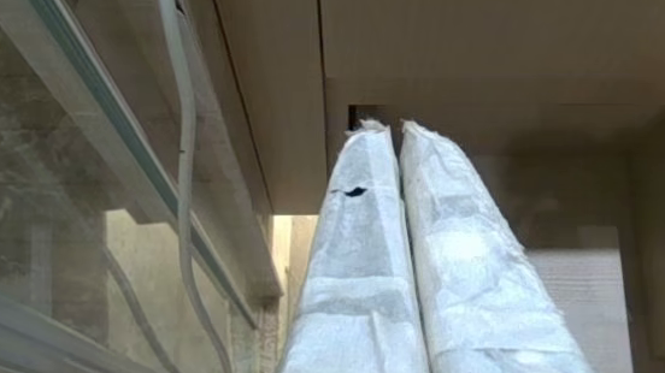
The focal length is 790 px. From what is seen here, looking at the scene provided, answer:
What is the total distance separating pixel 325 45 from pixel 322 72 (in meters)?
0.038

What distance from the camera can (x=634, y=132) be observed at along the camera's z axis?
68.7 cm

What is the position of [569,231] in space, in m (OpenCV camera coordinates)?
(0.218, 0.042, 0.731)

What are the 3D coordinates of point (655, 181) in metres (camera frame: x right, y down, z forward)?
(0.278, -0.005, 0.680)

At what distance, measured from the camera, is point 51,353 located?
0.302 m

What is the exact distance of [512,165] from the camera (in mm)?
750

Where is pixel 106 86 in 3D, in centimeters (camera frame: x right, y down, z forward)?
(-10.2, -4.5, 35.0)

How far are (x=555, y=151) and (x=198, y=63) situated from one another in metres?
0.433

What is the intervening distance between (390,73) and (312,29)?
78mm

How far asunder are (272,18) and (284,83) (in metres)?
0.083

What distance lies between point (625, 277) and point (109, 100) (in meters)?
0.530

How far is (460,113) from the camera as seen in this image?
0.641m

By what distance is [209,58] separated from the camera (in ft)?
1.401

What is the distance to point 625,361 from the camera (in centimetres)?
69.5

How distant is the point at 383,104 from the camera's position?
2.003ft

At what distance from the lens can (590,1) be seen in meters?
0.448

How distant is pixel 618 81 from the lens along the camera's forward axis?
1.807ft
